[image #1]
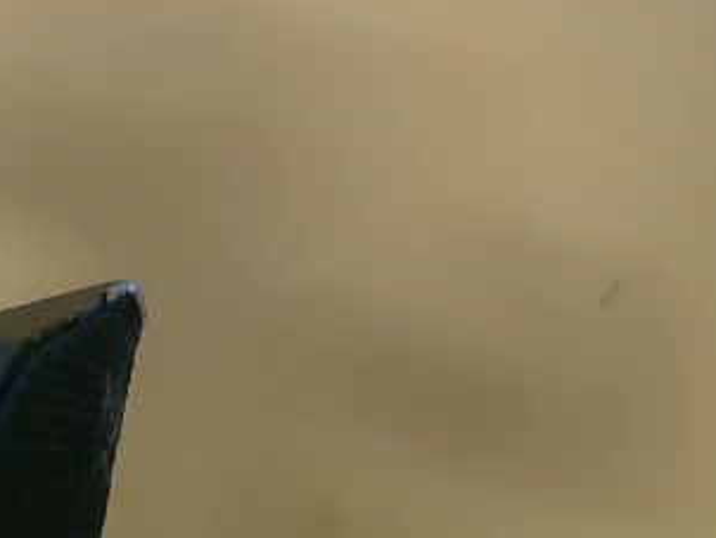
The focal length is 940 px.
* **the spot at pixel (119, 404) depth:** 3.8 inches.
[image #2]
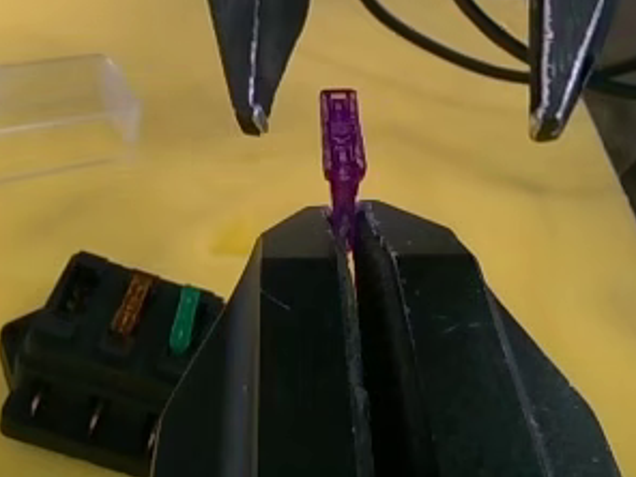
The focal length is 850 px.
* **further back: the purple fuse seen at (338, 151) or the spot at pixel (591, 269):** The spot at pixel (591, 269).
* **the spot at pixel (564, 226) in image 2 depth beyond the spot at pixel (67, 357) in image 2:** 5.7 inches.
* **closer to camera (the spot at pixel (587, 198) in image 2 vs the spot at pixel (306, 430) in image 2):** The spot at pixel (306, 430) in image 2.
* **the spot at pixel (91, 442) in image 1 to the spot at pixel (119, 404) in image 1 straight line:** 0.4 inches.
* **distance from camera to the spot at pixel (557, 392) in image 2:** 2.7 inches.
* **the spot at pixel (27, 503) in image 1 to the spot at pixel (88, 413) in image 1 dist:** 0.6 inches.
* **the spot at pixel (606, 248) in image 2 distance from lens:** 13.5 inches.
